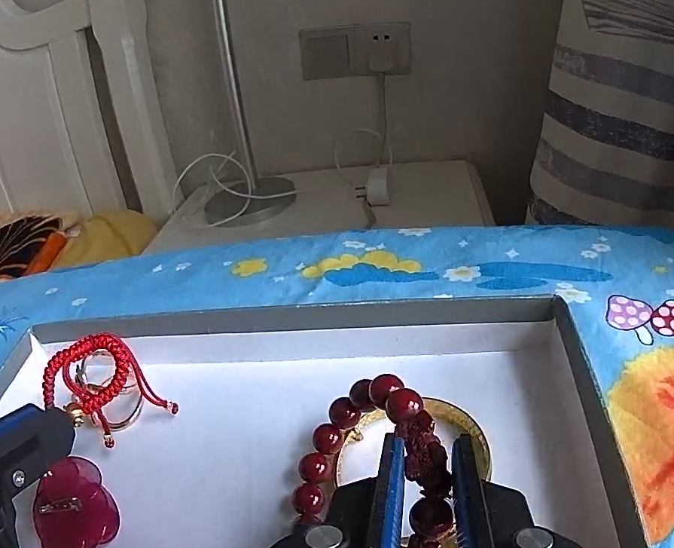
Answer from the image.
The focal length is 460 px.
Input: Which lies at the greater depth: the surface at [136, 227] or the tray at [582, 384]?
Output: The surface at [136, 227]
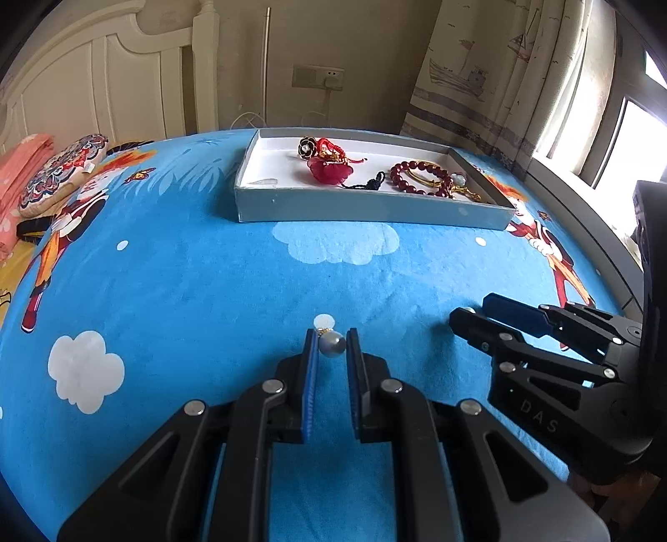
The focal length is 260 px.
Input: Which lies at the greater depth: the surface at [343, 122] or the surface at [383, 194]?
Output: The surface at [343, 122]
